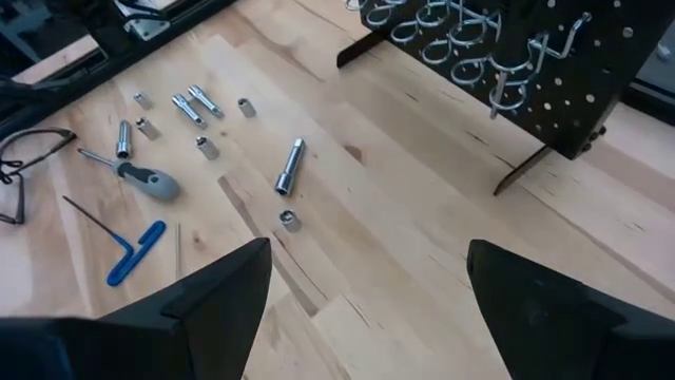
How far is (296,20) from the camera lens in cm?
52.2

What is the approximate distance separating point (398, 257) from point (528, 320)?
8.82 inches

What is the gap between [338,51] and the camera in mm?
463

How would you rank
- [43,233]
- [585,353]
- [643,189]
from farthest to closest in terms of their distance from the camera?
[43,233] → [643,189] → [585,353]

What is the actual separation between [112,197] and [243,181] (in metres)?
0.172

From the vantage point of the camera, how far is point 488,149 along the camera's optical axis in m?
0.334

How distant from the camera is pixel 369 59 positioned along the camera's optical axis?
440 millimetres

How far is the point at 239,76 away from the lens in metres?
0.481

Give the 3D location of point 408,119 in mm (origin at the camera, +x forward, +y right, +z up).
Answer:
(375, 76, 79)

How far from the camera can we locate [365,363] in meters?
0.261

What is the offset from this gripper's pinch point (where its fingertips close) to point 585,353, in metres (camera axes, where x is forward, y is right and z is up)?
(-0.047, 0.035, -0.011)

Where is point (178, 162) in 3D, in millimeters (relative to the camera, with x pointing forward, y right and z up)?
(418, -198, 36)

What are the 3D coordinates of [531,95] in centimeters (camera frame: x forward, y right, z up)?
(28.0, 15.9, 8.0)

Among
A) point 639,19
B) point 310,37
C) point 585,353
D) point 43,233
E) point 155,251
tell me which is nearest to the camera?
point 585,353

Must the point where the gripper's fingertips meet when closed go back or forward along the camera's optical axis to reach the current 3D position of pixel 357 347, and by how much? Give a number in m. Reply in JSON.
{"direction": "forward", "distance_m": 0.158}

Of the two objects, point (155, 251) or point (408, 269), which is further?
point (155, 251)

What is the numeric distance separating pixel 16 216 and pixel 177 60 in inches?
11.92

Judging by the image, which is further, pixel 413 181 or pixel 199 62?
pixel 199 62

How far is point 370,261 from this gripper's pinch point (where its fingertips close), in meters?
0.198

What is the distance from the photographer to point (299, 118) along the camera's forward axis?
1.353 ft

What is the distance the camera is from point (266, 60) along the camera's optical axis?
486 millimetres

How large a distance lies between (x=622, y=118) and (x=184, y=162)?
1.543ft

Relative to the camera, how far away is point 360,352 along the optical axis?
0.266 metres

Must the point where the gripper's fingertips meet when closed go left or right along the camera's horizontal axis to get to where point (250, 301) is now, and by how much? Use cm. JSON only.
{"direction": "left", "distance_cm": 3.3}

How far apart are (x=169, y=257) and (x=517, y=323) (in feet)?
1.139

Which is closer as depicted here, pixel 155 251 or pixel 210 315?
pixel 210 315

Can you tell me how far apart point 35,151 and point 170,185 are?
0.937 ft
